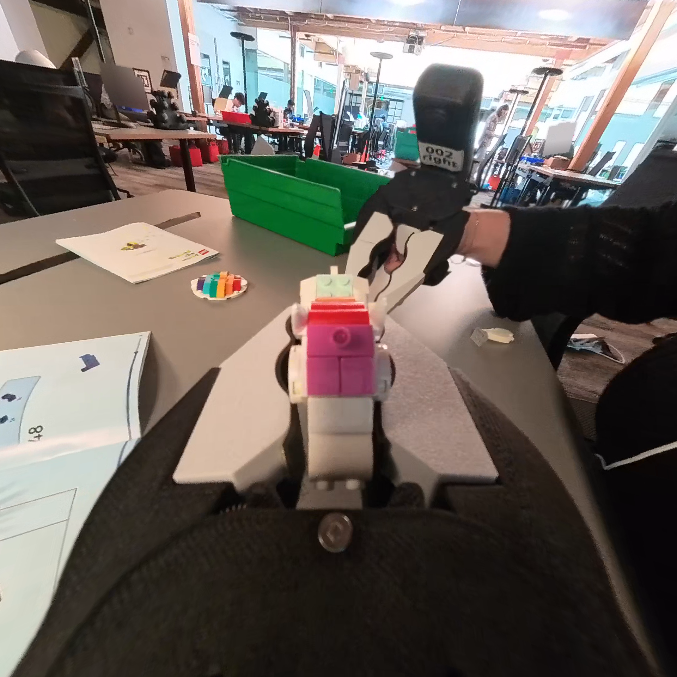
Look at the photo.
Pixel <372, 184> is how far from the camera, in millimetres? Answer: 572
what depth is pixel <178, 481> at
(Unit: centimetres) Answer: 6.2
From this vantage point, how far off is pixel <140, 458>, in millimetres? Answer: 66
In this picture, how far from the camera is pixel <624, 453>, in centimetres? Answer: 19.1
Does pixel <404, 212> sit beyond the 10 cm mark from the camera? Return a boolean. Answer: True
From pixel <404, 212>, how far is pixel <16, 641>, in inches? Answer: 12.9
